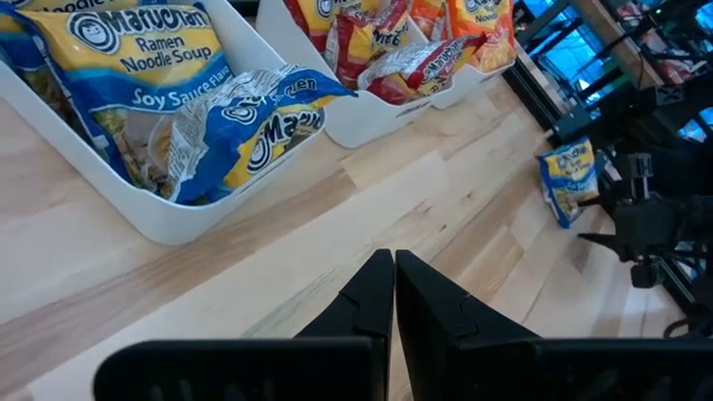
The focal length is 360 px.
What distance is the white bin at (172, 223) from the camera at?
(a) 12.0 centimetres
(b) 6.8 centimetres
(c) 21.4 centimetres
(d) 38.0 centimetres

(c)

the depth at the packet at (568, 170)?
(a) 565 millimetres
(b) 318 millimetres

(a)

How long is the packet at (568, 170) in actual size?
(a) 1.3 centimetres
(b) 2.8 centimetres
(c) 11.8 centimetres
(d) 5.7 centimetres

(c)

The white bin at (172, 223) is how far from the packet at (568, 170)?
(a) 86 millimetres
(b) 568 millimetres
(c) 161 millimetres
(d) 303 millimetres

(b)

